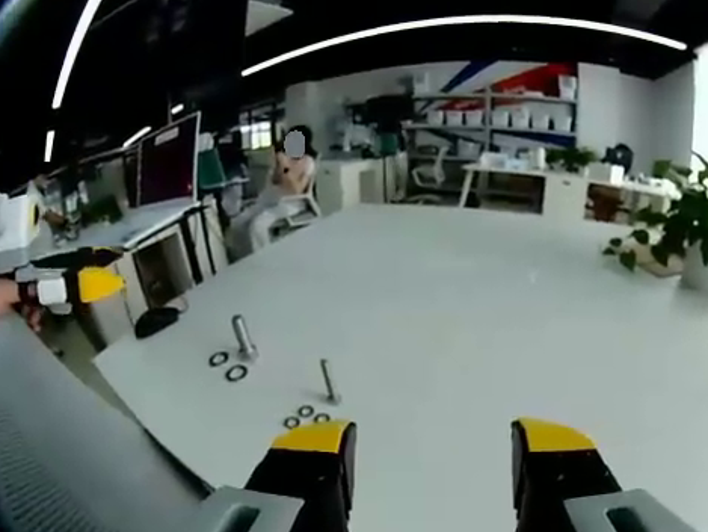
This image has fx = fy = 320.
Seen from the camera, of pixel (295, 139) and pixel (180, 366) the further one is pixel (295, 139).
Relative to the camera, pixel (281, 21) sits at a depth of 3.75 m.
The image puts pixel (319, 390) at a depth of 0.38 m.
In the real scene, pixel (296, 227) and pixel (187, 283) are separated by 0.97 m, point to point.
Between pixel (180, 366) and pixel (319, 390), the distance is 0.25 m.
Pixel (187, 283) has a depth from the camera of 2.22 m.
